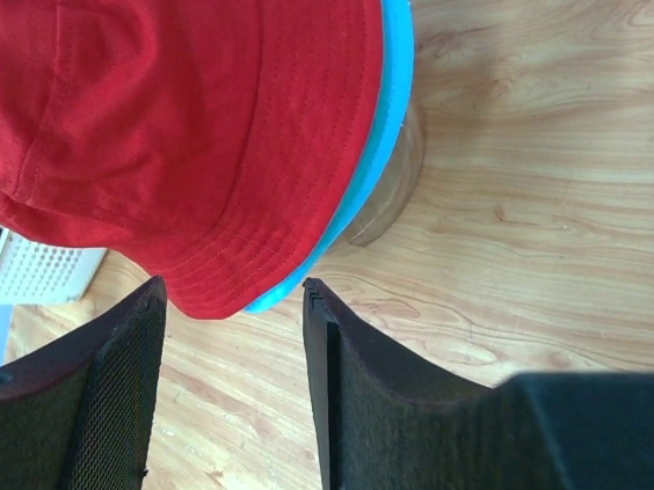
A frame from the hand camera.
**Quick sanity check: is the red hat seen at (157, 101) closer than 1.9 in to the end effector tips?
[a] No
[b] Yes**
a

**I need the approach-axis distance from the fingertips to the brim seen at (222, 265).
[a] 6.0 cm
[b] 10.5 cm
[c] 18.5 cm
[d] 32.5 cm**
a

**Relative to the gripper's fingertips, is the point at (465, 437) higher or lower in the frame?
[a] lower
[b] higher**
a

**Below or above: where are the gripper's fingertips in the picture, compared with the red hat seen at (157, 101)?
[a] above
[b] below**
b

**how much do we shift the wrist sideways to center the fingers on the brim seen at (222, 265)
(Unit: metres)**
Left by 0.011 m.

